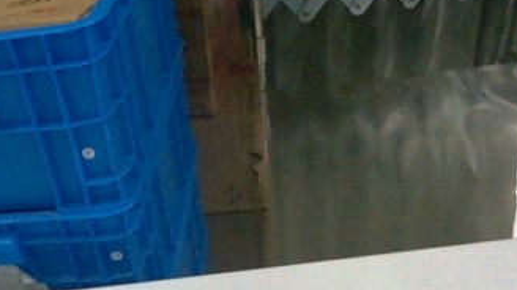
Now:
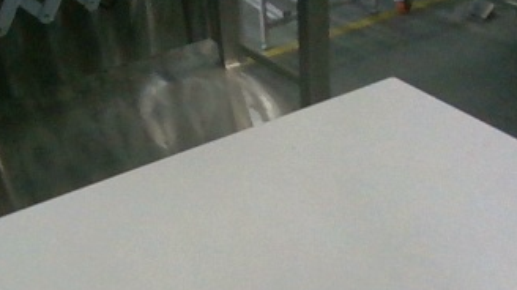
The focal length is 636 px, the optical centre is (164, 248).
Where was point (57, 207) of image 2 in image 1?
[459, 257]
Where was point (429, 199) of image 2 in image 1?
out of view
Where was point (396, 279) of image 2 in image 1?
out of view
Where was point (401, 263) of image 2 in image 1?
out of view
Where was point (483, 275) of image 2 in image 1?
out of view
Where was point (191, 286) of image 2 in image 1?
out of view
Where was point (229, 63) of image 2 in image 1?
out of view
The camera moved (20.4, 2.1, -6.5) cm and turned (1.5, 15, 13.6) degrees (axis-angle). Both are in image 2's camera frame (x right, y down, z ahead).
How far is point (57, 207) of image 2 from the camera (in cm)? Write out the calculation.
In image 1: (459, 257)
Lens distortion: small
Corrected for the turn = (459, 257) rotated by (-1.5, -15, -13.6) degrees = (272, 227)
Disparity in x = 272 - 57 = 215 px
Pixels from centre = 272 - 164 = 108 px
Depth = (focal length * move right - pixels from centre * move ahead) / disparity = (636 * 20.4 - 108 * (-6.5)) / 215 = (12974.4 - (-702)) / 215 = 13676.4 / 215 = 63.6 cm
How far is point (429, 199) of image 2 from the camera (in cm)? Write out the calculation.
In image 1: out of view, so can't triangulate
Estimated depth: about 55.0 cm
